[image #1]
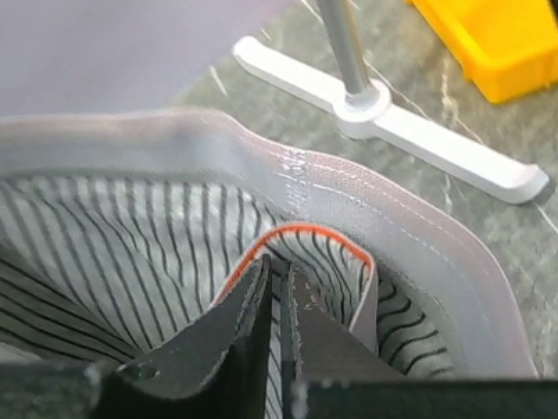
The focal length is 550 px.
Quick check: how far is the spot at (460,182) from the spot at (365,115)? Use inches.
Approx. 4.3 in
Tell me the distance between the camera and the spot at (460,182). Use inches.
Approx. 18.4 in
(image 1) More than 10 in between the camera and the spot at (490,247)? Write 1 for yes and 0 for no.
1
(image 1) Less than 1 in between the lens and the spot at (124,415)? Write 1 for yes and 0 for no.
0
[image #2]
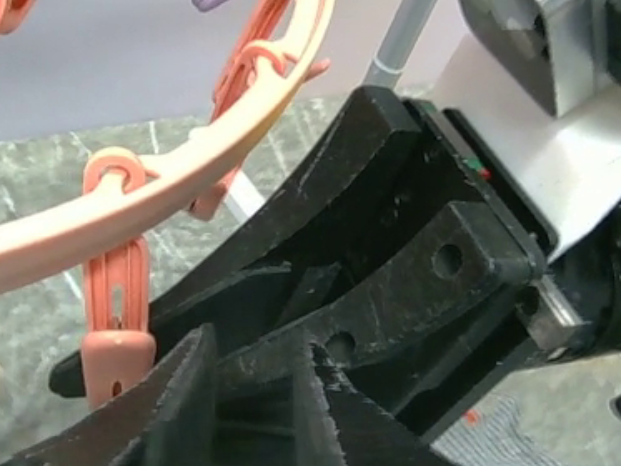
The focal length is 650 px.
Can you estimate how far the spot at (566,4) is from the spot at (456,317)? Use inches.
Approx. 2.6 in
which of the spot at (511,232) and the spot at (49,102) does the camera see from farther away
The spot at (49,102)
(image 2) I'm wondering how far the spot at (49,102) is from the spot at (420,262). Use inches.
Approx. 23.1 in
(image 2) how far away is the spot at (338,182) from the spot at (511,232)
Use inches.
Approx. 1.8 in
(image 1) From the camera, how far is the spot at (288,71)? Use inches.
Approx. 23.4 in
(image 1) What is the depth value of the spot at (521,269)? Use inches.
Approx. 16.1 in
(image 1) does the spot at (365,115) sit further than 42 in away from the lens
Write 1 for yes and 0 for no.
0
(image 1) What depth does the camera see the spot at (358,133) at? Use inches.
Approx. 20.6 in
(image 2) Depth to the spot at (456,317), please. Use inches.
Approx. 5.8 in
